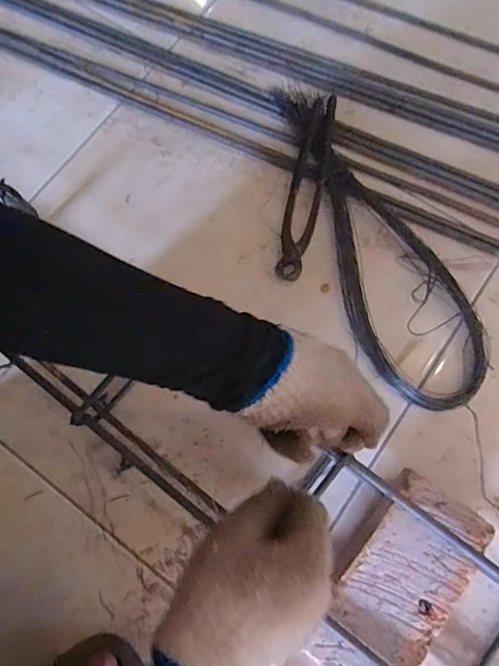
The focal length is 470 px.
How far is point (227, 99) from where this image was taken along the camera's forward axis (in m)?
0.60

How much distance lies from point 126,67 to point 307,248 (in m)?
0.35

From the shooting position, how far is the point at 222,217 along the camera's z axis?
0.56 metres

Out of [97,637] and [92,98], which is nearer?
[97,637]

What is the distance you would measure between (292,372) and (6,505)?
1.198 feet

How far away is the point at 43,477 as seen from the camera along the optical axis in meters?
0.48

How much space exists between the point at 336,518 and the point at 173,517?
0.16 metres

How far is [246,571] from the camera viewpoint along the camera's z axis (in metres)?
0.28

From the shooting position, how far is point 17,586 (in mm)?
462

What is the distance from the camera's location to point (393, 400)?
498 mm

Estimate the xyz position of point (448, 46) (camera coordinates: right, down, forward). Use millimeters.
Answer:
(259, -371, 609)

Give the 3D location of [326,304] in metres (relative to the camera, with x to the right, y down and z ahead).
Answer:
(0.086, -0.032, 0.525)

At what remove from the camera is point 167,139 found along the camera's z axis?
591mm

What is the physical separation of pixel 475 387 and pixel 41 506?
1.509ft

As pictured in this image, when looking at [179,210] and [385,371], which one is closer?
[385,371]

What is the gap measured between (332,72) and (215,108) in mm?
153

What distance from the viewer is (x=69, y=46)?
62.5cm

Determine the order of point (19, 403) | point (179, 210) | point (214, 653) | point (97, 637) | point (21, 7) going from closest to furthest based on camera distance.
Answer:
point (214, 653) < point (97, 637) < point (19, 403) < point (179, 210) < point (21, 7)

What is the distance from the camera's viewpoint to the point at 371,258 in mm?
538

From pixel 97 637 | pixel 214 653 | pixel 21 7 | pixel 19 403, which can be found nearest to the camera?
pixel 214 653

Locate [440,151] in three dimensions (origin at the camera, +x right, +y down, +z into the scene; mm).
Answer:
(235, -223, 577)

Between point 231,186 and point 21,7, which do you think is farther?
point 21,7

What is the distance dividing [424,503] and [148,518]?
0.26 meters
